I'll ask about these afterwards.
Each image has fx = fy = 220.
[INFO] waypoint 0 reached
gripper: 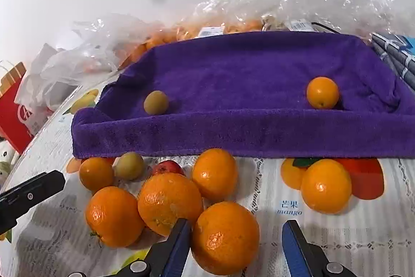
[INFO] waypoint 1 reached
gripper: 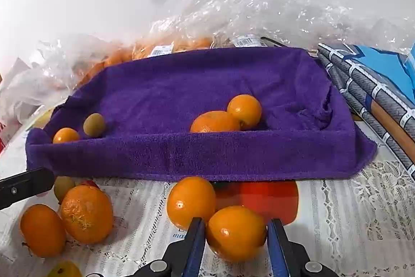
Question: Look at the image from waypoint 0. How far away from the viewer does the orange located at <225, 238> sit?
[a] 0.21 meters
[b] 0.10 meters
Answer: [b]

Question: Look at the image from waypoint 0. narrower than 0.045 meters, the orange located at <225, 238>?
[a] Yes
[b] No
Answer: [a]

